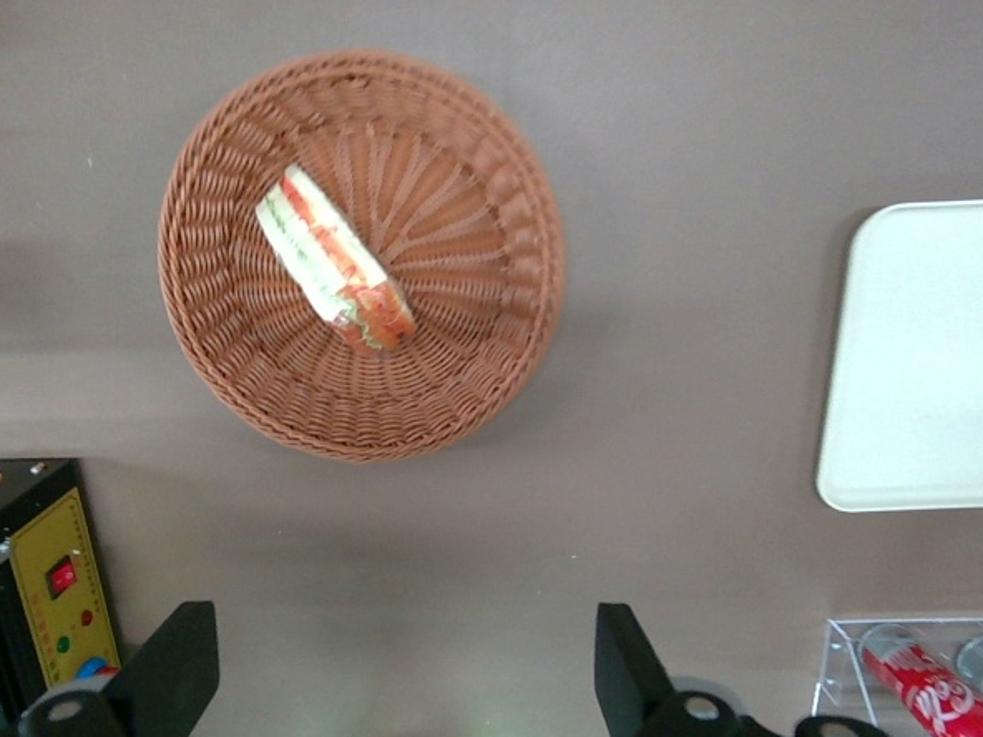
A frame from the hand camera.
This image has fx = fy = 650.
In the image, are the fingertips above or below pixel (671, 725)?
In the image, the fingertips are above pixel (671, 725).

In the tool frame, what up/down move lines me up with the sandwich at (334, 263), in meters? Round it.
The gripper's vertical error to the sandwich at (334, 263), expressed in its own frame, is 0.10 meters up.

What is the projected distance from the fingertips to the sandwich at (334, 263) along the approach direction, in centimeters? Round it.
That'd be 27 centimeters.

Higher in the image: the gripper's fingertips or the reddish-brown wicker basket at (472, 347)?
The reddish-brown wicker basket at (472, 347) is higher in the image.

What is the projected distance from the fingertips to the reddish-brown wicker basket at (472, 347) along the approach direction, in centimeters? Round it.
That'd be 37 centimeters.

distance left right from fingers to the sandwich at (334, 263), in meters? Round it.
Close to 0.07 meters to the left.

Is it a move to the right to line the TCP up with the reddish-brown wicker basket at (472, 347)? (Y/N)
Y

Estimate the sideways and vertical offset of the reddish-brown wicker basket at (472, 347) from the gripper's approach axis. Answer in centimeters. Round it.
Go 2 centimeters to the right and 4 centimeters up.

